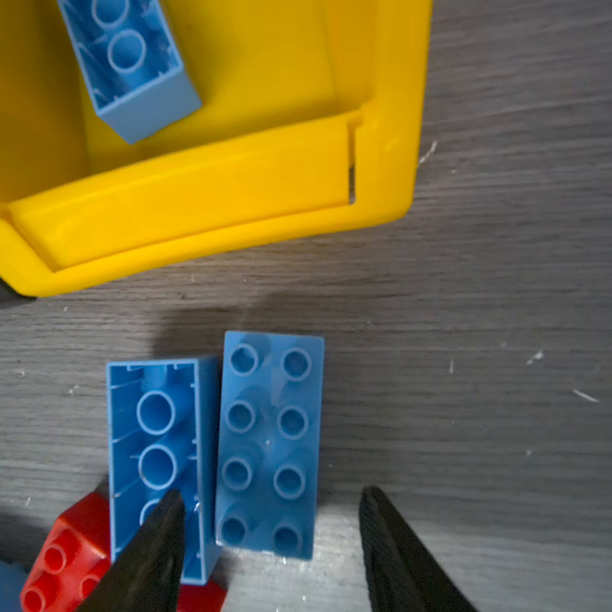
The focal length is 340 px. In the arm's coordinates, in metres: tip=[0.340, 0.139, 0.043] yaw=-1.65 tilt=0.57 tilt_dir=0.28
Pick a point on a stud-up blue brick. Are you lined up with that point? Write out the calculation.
Stud-up blue brick: pixel (270, 445)
Spot straight below the gripper: (277, 492)
Offset right in the picture ≈ -0.003 m
Offset up in the picture ≈ 0.013 m
Picture right, in the arm's axes = (cos(yaw), sin(yaw)) = (cos(-1.65), sin(-1.65)) = (-0.079, -0.997)
Picture up, in the arm's axes = (-sin(yaw), cos(yaw)) = (0.997, -0.079)
Move = offset right * picture right + offset up * picture up = -0.003 * (-0.079, -0.997) + 0.013 * (0.997, -0.079) = (0.013, 0.002) m
New position = tip + move = (0.340, 0.139) + (0.013, 0.002) = (0.353, 0.141) m
Length of the move = sqrt(0.013^2 + 0.002^2) = 0.013 m
Lined up (within 0.02 m)? 0.013 < 0.02, so yes
